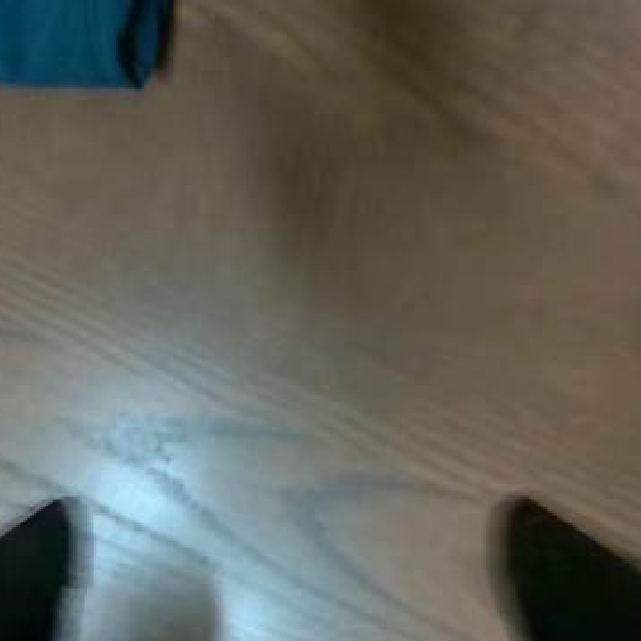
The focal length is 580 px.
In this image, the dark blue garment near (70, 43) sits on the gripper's left.
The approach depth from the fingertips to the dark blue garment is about 7.8 inches.
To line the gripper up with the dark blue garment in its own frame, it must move 2.8 inches up.
